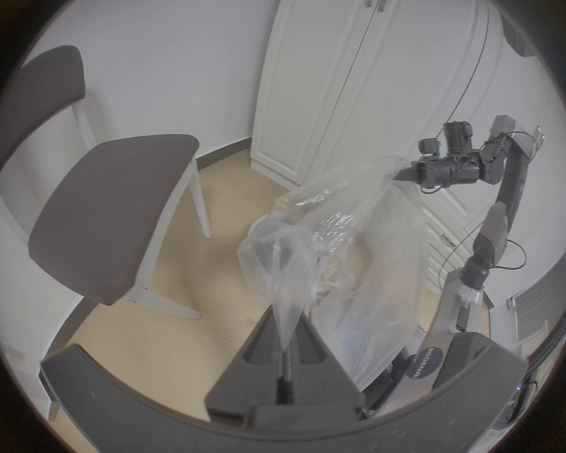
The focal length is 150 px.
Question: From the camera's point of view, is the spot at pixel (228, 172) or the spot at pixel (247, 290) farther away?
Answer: That would be the spot at pixel (228, 172).

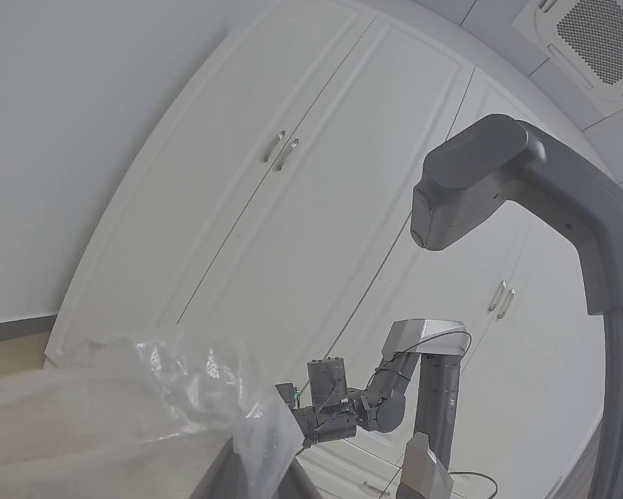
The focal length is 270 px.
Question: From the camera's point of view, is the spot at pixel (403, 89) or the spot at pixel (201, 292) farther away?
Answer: That would be the spot at pixel (403, 89).

